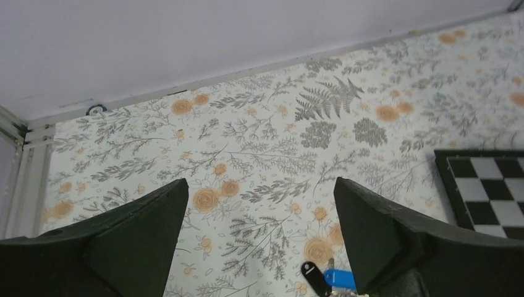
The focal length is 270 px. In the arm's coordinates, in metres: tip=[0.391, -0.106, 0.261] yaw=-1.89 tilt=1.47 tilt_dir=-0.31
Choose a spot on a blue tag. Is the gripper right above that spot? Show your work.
Blue tag: pixel (339, 278)
Where the gripper would land: (268, 269)
Offset right in the image ≈ 0.090 m
Offset up in the image ≈ -0.014 m
Image right, in the arm's axes = (cos(yaw), sin(yaw)) = (cos(-1.89), sin(-1.89)) = (-0.314, -0.949)
Image up, in the arm's axes = (-sin(yaw), cos(yaw)) = (0.949, -0.314)
Move = offset right · image right + offset up · image up = 0.090 · (-0.314, -0.949) + (-0.014) · (0.949, -0.314) = (-0.042, -0.081) m
New position = tip + move = (0.391, -0.106) + (-0.042, -0.081) = (0.349, -0.187) m
Length of the move = √((-0.042)² + (-0.081)²) = 0.091 m
Lined up (within 0.02 m)? 0.091 ≥ 0.02, so no
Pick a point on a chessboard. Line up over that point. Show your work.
Chessboard: pixel (481, 173)
Where the gripper would land: (268, 269)
Offset right in the image ≈ 0.323 m
Offset up in the image ≈ 0.128 m
Image right, in the arm's axes = (cos(yaw), sin(yaw)) = (cos(-1.89), sin(-1.89)) = (-0.314, -0.949)
Image up, in the arm's axes = (-sin(yaw), cos(yaw)) = (0.949, -0.314)
Move = offset right · image right + offset up · image up = 0.323 · (-0.314, -0.949) + 0.128 · (0.949, -0.314) = (0.020, -0.347) m
New position = tip + move = (0.391, -0.106) + (0.020, -0.347) = (0.411, -0.453) m
Length of the move = √(0.020² + (-0.347)²) = 0.348 m
Lined up before moving (within 0.02 m)? 0.348 ≥ 0.02, so no
